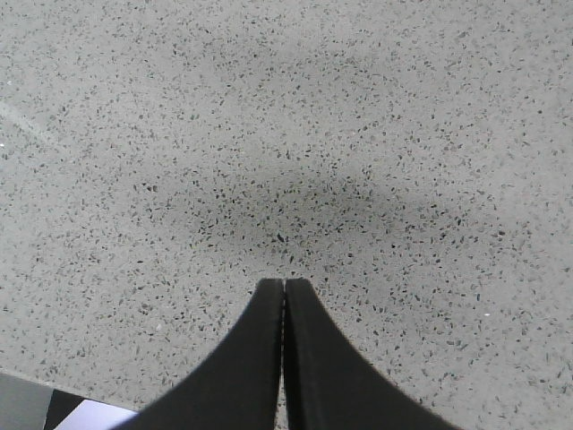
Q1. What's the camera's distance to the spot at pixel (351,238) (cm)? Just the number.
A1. 24.6

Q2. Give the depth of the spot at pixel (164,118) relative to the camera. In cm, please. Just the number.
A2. 27.6

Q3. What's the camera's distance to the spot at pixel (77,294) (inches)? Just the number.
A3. 10.0

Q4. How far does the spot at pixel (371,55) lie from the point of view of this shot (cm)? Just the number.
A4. 27.3

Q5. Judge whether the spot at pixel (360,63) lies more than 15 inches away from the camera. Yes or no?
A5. no

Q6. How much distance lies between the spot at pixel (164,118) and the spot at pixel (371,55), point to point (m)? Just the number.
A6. 0.134

